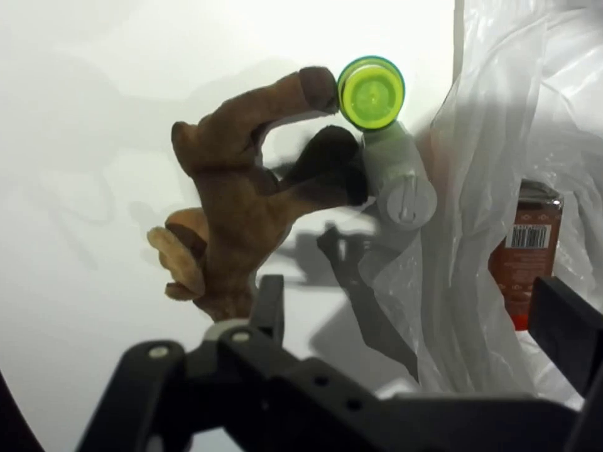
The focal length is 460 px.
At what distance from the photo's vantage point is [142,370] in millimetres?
102

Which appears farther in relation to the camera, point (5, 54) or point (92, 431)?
point (5, 54)

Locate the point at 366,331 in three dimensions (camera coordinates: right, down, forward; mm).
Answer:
(59, 96, 413)

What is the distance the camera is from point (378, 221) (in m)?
0.38

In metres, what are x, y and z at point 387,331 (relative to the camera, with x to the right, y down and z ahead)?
(0.077, 0.095, 0.410)

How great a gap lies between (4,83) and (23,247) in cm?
14.2

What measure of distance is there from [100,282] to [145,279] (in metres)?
0.04

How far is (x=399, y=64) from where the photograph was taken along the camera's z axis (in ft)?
1.10

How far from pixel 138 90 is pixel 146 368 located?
31.0 centimetres

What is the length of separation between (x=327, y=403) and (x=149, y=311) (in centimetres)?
38.2

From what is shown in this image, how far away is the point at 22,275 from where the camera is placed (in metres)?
0.44

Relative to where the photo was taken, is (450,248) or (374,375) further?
(374,375)

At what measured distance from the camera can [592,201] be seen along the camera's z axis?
1.116 ft

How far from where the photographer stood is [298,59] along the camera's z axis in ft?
1.12

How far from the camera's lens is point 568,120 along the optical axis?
1.053 ft

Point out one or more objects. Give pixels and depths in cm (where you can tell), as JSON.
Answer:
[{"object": "clear bottle", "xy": [411, 201]}, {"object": "bag", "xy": [470, 275], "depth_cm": 29.7}, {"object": "plush", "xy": [238, 214], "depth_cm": 32.2}]

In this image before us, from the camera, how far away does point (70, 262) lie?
426mm

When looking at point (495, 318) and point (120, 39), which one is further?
point (120, 39)
